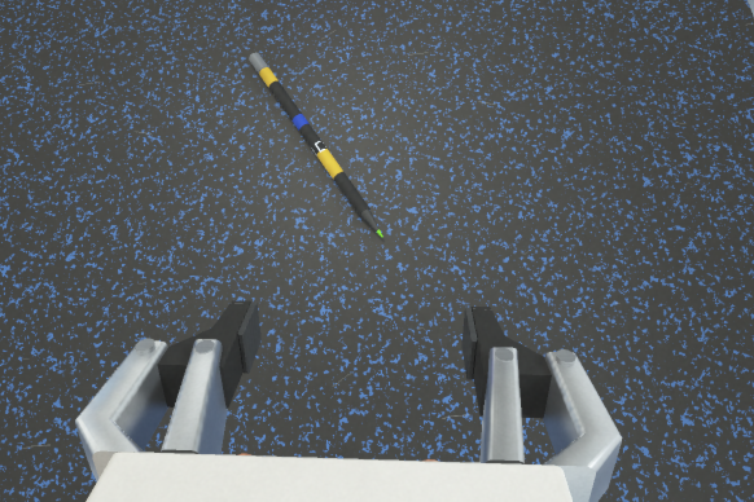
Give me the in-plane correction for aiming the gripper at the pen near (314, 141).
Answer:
Left by 3.7 cm and up by 0.5 cm
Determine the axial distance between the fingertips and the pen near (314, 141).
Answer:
~14.8 cm
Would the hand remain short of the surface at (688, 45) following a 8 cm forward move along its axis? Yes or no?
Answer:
Yes
